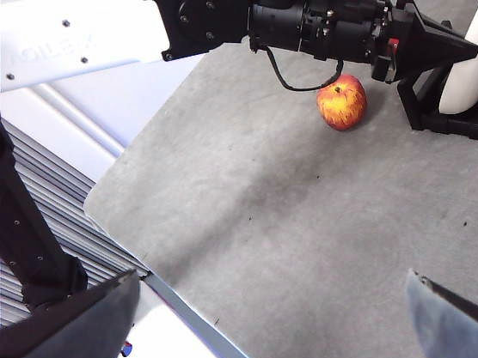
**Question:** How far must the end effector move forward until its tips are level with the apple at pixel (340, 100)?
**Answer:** About 43.8 cm.

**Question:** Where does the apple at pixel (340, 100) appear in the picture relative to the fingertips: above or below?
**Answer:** Above.

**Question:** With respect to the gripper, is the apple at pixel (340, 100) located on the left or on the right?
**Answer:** Right.

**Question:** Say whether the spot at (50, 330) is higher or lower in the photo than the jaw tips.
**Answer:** Lower.

